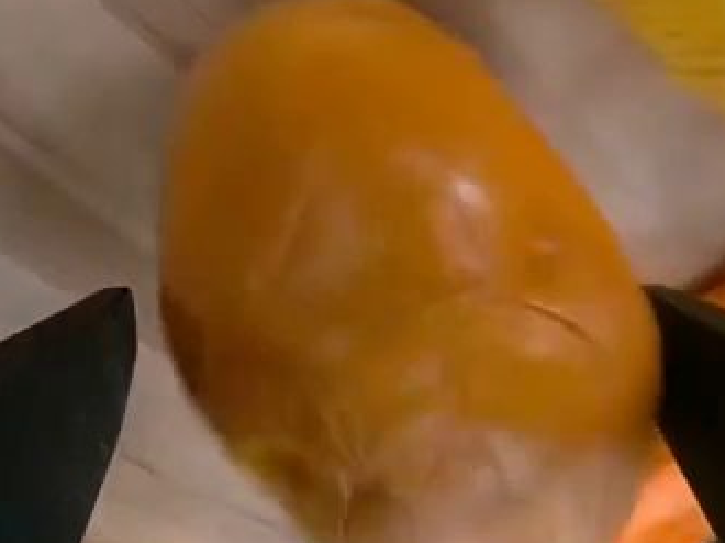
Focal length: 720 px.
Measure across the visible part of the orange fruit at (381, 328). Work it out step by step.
Physical span: about 5.5 cm
Opposite edges: (220, 440), (583, 189)
Span in the image = sqrt((583 - 220)^2 + (440 - 189)^2) = 441 px
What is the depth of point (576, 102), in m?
0.137
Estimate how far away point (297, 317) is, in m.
0.083
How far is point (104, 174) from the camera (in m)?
0.124
